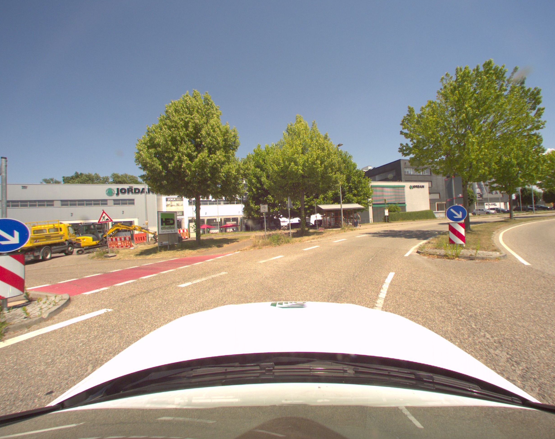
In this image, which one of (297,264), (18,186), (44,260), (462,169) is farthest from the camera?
(18,186)

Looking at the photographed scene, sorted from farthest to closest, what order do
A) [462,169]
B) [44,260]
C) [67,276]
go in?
[44,260] → [462,169] → [67,276]

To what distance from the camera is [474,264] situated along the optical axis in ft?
19.9

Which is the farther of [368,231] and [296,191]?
[368,231]

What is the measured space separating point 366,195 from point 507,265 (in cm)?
2393

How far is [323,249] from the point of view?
33.9 ft

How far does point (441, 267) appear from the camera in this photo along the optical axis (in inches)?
233

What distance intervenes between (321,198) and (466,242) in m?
17.5

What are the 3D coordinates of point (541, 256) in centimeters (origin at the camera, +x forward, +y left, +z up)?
(667, -846, -118)

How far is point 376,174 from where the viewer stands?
71.4 metres

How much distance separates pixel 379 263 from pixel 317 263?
1.95 m

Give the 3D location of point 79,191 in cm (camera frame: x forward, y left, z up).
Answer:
(4053, 3513, 492)

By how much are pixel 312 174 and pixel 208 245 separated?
863 cm

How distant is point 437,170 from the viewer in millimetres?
12610

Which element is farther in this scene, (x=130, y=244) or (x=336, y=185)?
(x=130, y=244)

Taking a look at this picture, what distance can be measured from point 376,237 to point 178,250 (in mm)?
12664

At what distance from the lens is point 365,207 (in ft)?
97.3

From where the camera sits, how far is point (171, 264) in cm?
925

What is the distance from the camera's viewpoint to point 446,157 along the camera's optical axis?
41.7 feet

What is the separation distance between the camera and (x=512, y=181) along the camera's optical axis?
68.1 ft

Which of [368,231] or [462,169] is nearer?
[462,169]

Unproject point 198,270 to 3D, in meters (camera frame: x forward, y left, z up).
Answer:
(7.49, 2.64, -1.67)

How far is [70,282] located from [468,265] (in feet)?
39.6
